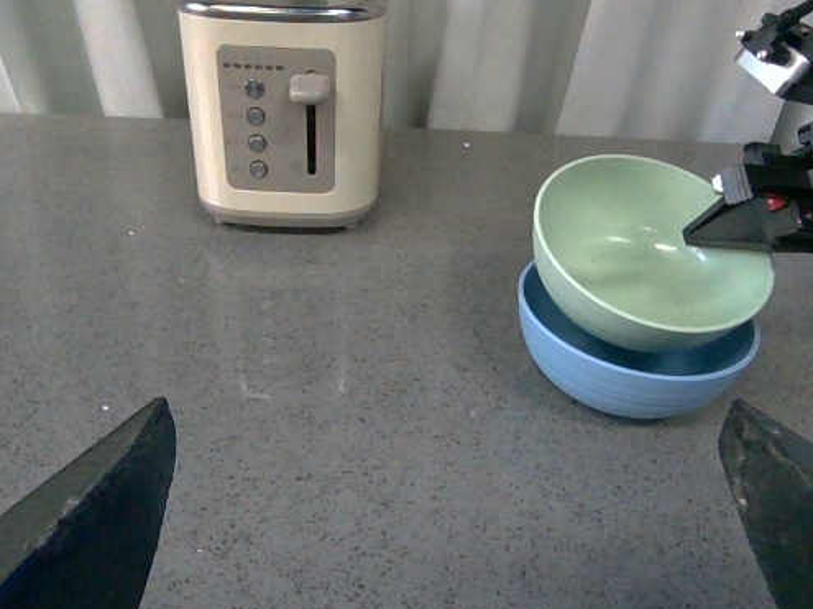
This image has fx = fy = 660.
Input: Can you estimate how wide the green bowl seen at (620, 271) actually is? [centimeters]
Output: about 13.3 centimeters
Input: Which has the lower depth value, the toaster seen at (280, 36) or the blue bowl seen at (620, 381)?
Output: the blue bowl
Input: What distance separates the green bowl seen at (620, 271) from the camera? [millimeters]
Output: about 426 millimeters
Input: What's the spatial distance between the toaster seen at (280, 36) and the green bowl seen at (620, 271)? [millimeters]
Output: about 278 millimeters
